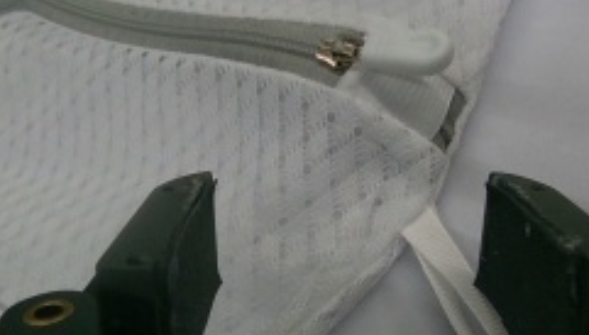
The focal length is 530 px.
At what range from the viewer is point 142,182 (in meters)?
0.153

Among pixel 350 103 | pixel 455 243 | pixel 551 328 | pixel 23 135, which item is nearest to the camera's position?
pixel 551 328

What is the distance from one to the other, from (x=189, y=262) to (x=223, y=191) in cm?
5.4

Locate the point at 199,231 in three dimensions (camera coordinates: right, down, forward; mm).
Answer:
(-15, 10, 86)

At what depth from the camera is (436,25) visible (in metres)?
0.144

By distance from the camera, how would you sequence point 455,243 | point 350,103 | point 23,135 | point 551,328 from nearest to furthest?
point 551,328 → point 455,243 → point 350,103 → point 23,135

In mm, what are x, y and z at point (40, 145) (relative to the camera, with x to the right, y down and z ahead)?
(-81, -7, 175)

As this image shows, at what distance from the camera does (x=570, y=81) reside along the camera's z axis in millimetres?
129

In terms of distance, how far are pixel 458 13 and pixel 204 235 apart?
99 millimetres

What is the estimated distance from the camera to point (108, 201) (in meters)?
0.154

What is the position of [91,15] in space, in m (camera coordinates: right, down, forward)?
(-0.071, -0.053, 0.193)

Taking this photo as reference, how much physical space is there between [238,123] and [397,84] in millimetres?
44

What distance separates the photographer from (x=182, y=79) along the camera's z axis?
0.164 metres

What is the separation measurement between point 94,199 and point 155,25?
0.203ft

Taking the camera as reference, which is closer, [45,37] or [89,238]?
[89,238]

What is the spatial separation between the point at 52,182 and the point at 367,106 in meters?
0.103

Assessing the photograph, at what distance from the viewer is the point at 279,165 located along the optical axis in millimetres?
129

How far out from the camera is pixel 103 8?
7.64 inches

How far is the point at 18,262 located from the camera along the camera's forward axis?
15.0cm

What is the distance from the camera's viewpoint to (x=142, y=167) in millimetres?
157

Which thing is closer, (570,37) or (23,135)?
(570,37)

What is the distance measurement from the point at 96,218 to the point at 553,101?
0.408ft
